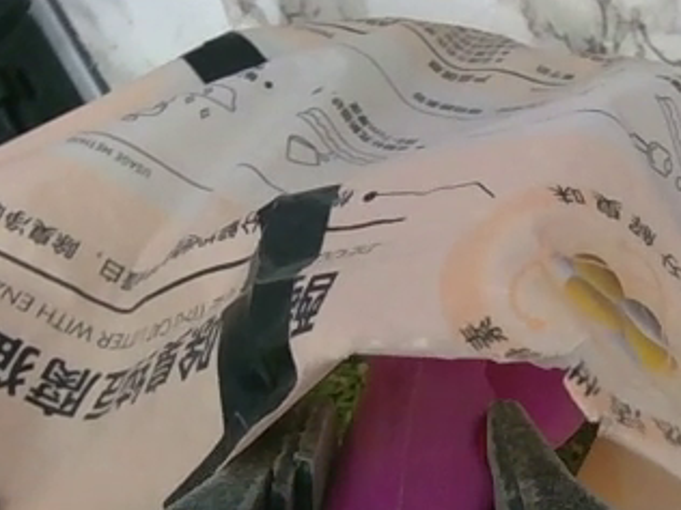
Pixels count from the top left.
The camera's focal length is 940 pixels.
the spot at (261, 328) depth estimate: 13.9cm
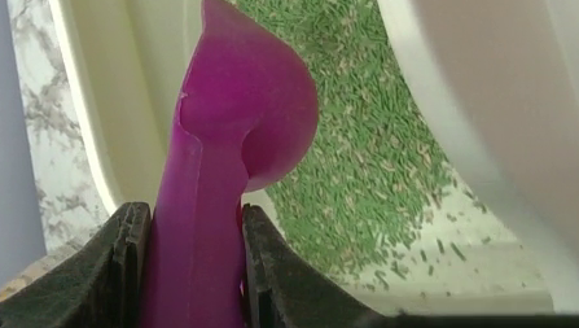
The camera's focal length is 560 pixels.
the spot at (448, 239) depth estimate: 32.1cm
